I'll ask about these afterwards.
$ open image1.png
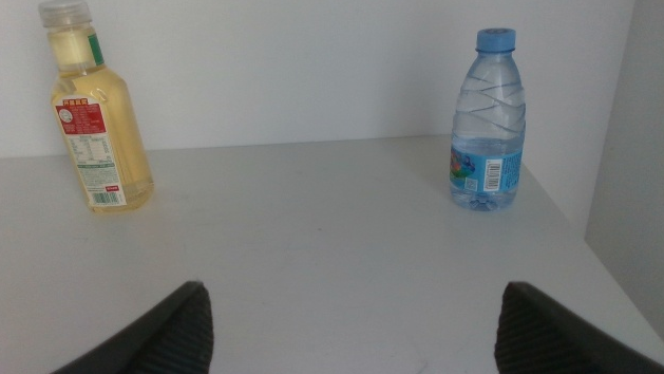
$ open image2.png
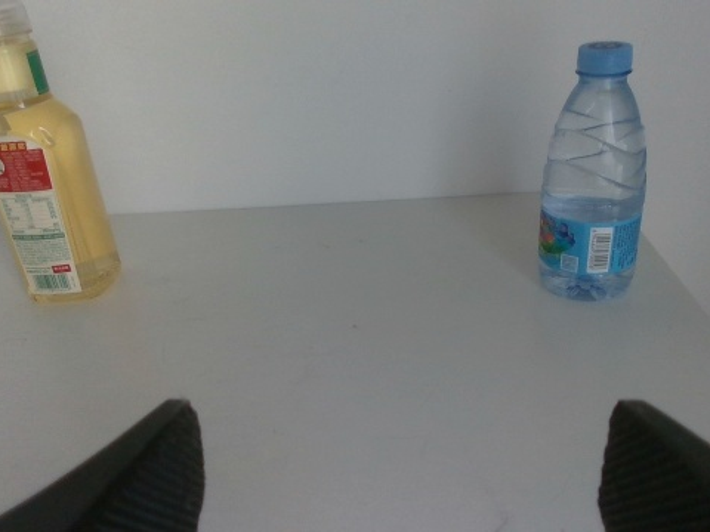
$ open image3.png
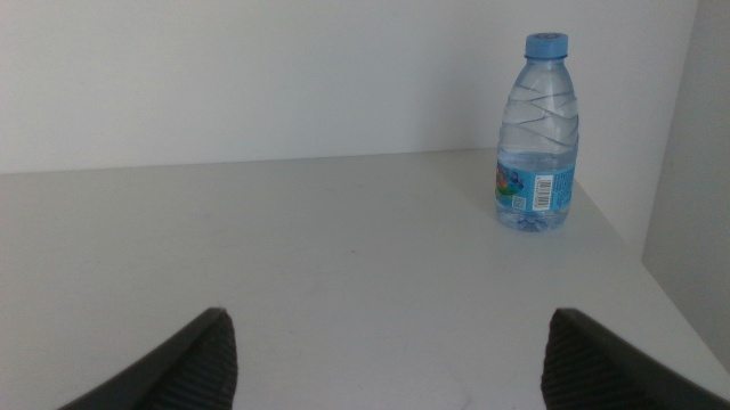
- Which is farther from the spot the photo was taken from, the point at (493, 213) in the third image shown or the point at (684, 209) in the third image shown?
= point at (684, 209) in the third image shown
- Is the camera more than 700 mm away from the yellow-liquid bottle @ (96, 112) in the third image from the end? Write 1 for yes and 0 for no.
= 0
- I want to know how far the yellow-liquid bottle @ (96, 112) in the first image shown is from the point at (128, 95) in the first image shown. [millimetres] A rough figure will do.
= 41
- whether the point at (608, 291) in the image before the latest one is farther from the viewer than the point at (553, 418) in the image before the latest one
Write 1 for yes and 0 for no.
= 1
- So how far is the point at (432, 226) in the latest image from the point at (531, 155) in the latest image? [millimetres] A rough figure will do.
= 114
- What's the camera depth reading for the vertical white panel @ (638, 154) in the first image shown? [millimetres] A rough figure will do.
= 559
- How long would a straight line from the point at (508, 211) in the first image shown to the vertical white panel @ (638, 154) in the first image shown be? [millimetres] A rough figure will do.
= 211
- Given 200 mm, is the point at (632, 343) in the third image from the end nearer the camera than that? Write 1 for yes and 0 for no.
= 0
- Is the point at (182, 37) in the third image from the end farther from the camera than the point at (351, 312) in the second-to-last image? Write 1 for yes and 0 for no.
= 1
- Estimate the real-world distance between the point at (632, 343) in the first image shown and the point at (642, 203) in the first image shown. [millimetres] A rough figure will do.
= 302
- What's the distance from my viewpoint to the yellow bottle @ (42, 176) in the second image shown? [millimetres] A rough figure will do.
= 457
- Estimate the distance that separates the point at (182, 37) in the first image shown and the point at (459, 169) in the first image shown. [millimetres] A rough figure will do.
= 367
